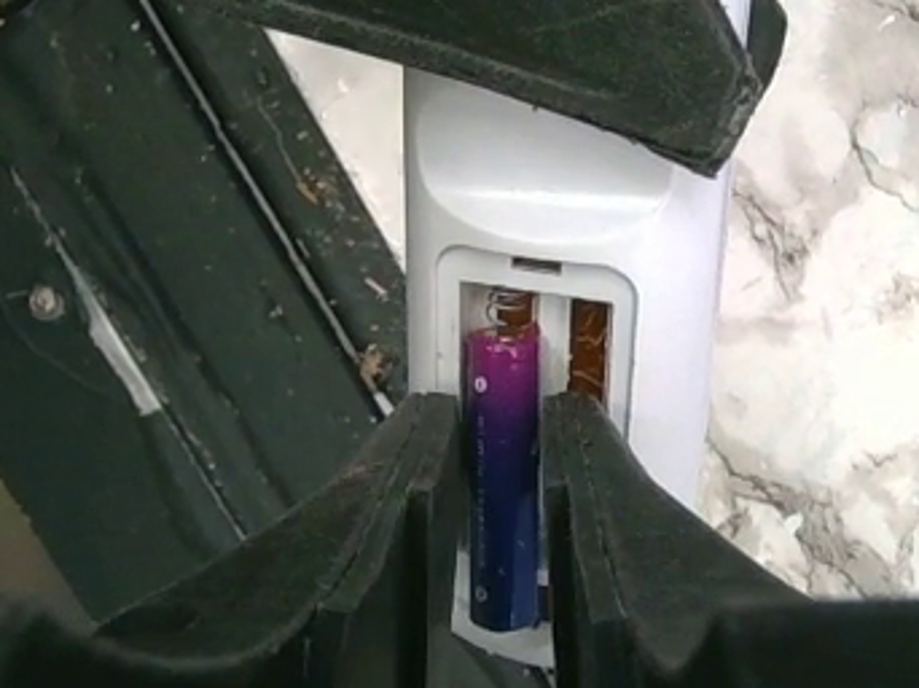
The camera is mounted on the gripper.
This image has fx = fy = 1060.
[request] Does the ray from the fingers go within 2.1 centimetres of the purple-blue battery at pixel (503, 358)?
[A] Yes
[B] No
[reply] A
